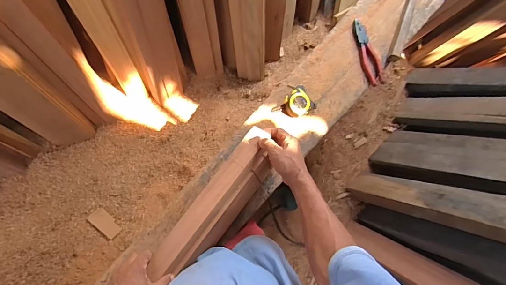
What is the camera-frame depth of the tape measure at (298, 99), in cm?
77.2
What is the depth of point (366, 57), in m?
0.80
